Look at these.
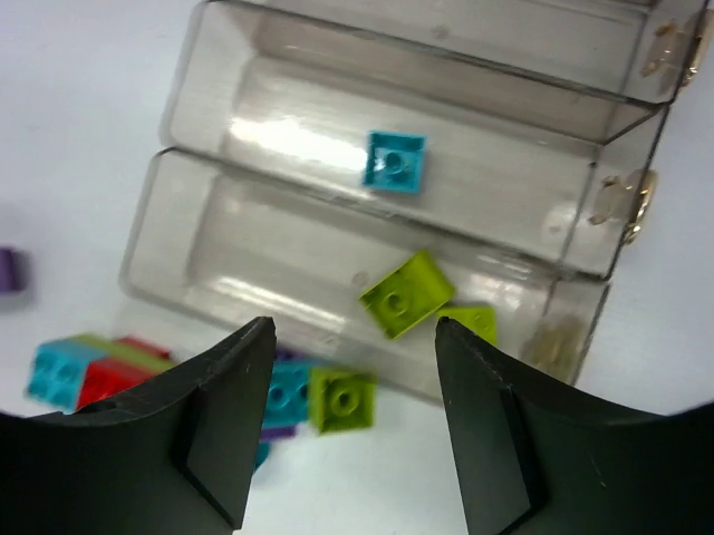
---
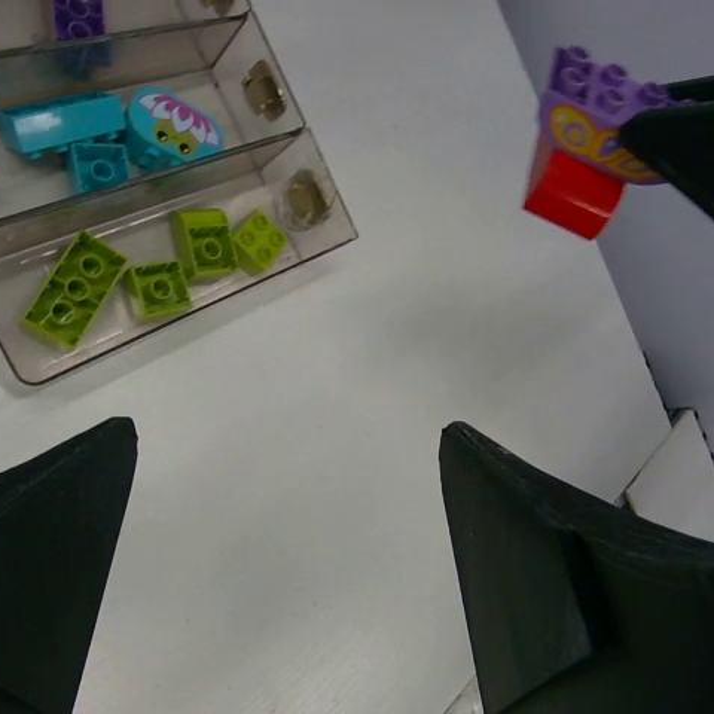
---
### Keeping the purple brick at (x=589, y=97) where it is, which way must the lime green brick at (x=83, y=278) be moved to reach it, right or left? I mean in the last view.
right

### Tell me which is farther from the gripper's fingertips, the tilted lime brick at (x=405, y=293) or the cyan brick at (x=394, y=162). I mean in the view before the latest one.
cyan brick

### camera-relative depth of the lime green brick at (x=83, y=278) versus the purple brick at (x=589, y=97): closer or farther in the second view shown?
farther

